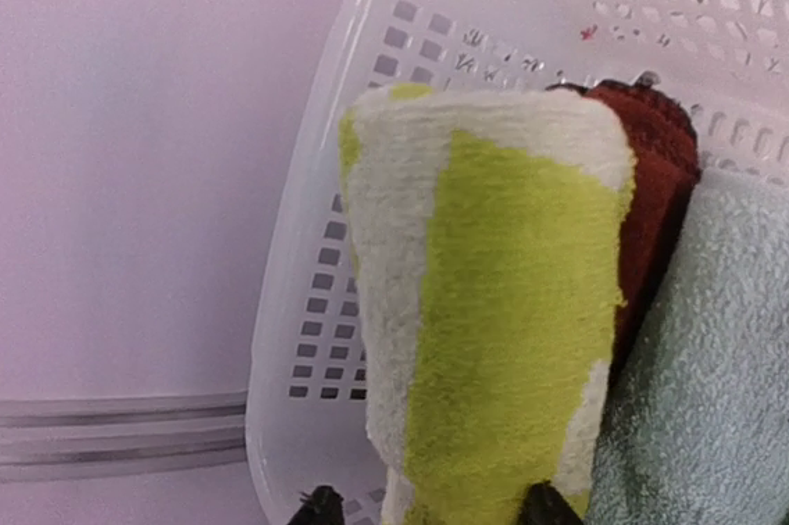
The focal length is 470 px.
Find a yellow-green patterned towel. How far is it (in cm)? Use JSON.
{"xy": [488, 197], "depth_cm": 7.3}
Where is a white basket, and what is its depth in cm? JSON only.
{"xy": [757, 32], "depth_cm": 10.3}
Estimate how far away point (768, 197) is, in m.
0.08
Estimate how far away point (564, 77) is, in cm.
18.0
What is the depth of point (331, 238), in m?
0.18
